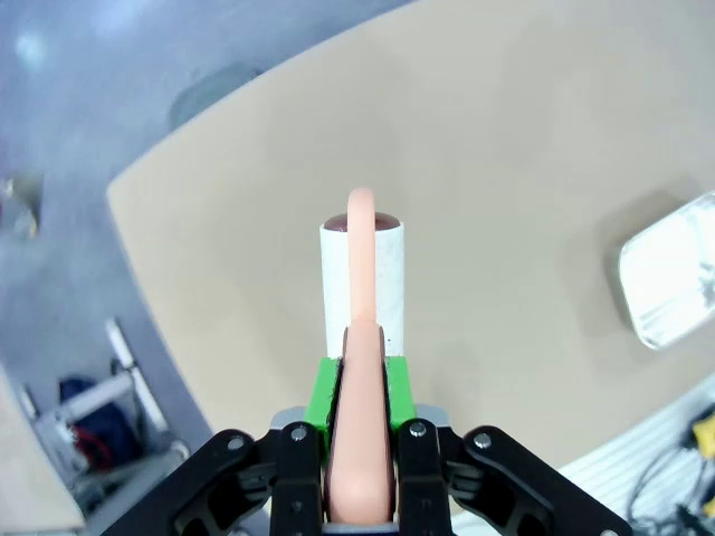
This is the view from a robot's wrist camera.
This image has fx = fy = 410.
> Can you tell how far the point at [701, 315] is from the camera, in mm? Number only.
341
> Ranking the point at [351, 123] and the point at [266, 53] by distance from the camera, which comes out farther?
point at [266, 53]
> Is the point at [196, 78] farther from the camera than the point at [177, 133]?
Yes
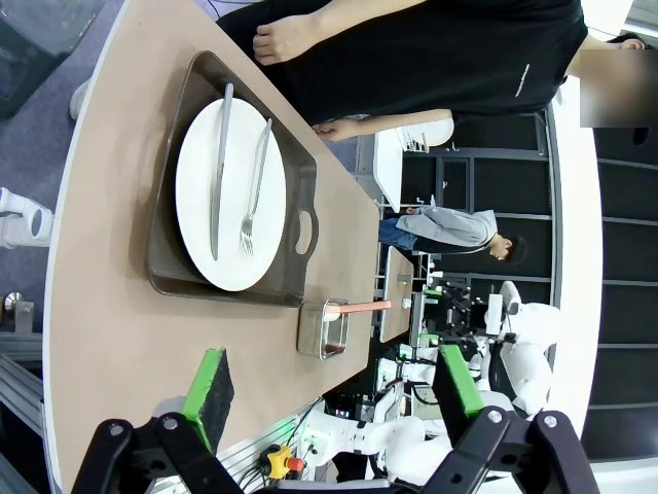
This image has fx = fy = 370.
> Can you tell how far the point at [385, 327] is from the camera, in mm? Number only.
2236
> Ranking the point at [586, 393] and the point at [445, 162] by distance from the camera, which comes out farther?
point at [445, 162]
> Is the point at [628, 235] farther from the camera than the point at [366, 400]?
Yes
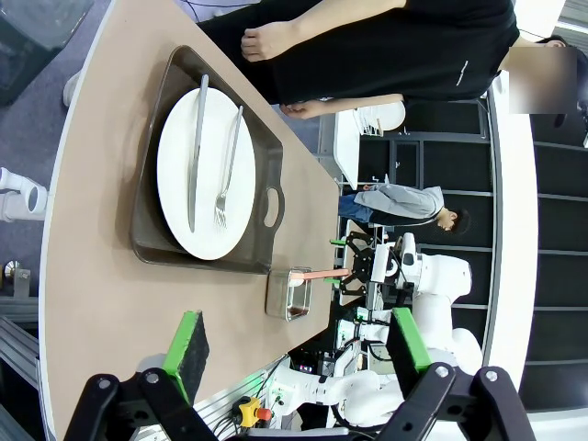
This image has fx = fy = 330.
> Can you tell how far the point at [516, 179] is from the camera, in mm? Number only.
3574
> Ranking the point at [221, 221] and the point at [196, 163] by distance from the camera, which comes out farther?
point at [221, 221]
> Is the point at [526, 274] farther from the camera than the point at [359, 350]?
Yes
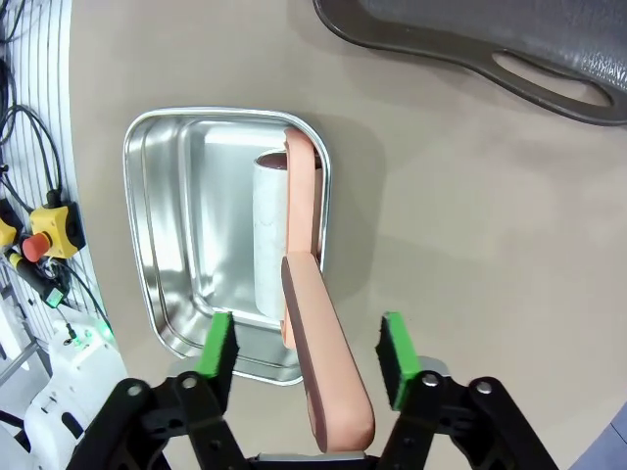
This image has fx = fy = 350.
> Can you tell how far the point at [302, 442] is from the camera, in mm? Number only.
359
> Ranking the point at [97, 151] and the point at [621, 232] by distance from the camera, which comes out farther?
point at [97, 151]
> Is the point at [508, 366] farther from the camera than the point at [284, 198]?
Yes
